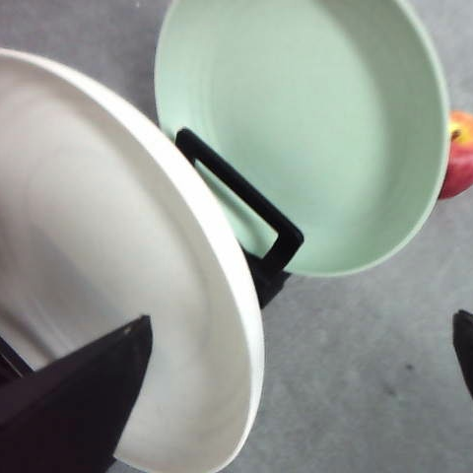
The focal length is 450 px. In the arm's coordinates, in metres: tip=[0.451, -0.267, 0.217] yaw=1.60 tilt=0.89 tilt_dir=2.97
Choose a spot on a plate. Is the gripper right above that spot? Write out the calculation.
Plate: at (104, 231)
Where the gripper would land: (235, 426)
Gap right in the image ≈ -0.075 m
Gap up in the image ≈ 0.068 m
Image right, in the arm's axes = (cos(yaw), sin(yaw)) = (cos(1.60), sin(1.60)) = (-0.029, 1.000)
Image up, in the arm's axes = (-sin(yaw), cos(yaw)) = (-1.000, -0.029)
Move = gap right × image right + gap up × image up = -0.075 × (-0.029, 1.000) + 0.068 × (-1.000, -0.029) = (-0.066, -0.077) m
Target = tip + move = (0.451, -0.267) + (-0.066, -0.077) = (0.385, -0.344) m
Length of the move = √((-0.066)² + (-0.077)²) = 0.101 m
Lined up (within 0.02 m)? 0.101 ≥ 0.02, so no
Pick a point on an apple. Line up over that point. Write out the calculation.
Apple: at (470, 138)
Where the gripper would land: (235, 426)
Gap right in the image ≈ 0.170 m
Gap up in the image ≈ 0.215 m
Image right, in the arm's axes = (cos(yaw), sin(yaw)) = (cos(1.60), sin(1.60)) = (-0.029, 1.000)
Image up, in the arm's axes = (-sin(yaw), cos(yaw)) = (-1.000, -0.029)
Move = gap right × image right + gap up × image up = 0.170 × (-0.029, 1.000) + 0.215 × (-1.000, -0.029) = (-0.220, 0.164) m
Target = tip + move = (0.451, -0.267) + (-0.220, 0.164) = (0.231, -0.103) m
Length of the move = √((-0.220)² + 0.164²) = 0.274 m
Lined up before the move (within 0.02 m)? 0.274 ≥ 0.02, so no
